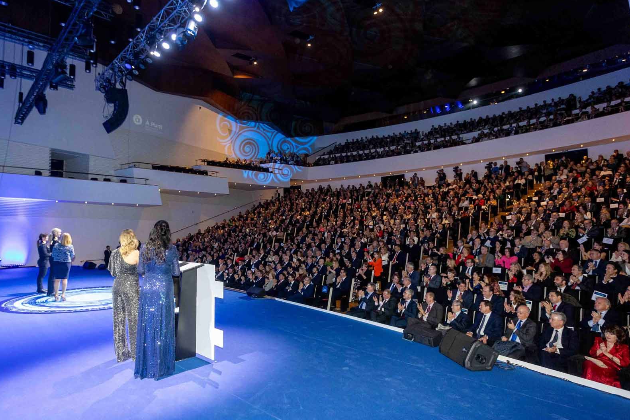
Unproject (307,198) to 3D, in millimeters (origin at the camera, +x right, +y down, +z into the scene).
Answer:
(-419, -569, 19392)

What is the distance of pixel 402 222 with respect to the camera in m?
11.7

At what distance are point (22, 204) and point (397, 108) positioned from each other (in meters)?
20.2

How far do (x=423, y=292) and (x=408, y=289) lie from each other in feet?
3.47

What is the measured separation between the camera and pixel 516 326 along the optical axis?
5.27 meters

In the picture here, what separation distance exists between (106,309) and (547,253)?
7955 millimetres

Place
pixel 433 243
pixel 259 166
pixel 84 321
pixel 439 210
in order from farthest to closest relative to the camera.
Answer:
pixel 259 166, pixel 439 210, pixel 433 243, pixel 84 321

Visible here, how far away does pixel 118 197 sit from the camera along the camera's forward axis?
14.9 m

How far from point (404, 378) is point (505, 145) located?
14.5m

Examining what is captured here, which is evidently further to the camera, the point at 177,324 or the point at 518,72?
the point at 518,72

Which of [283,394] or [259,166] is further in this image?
[259,166]

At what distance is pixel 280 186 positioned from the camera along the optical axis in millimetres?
21982

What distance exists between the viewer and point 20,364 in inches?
155

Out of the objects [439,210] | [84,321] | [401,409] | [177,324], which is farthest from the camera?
[439,210]

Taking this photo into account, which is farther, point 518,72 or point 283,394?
point 518,72

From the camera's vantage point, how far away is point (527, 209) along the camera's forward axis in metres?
10.0

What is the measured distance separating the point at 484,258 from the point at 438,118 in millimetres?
15310

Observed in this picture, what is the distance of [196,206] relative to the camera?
67.3ft

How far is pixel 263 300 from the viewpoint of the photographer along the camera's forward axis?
8.20 m

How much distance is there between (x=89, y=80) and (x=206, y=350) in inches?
599

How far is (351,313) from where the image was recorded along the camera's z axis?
696 cm

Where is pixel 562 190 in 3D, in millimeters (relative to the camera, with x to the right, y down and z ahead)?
(6393, -498, 10693)

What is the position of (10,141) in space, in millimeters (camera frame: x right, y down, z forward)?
(-10694, -2415, 13022)
